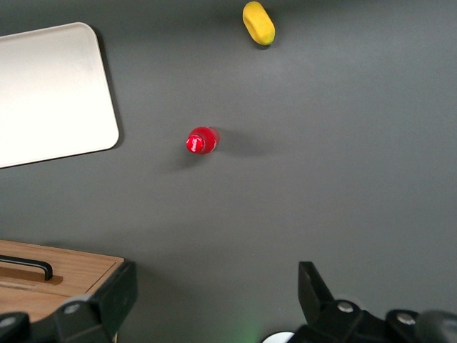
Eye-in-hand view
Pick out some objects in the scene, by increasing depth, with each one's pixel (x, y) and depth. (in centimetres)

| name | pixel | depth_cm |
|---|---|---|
| red bottle | [201, 140] | 46.1 |
| wooden drawer box | [25, 289] | 48.1 |
| yellow mango | [260, 26] | 52.8 |
| white tray | [56, 101] | 60.9 |

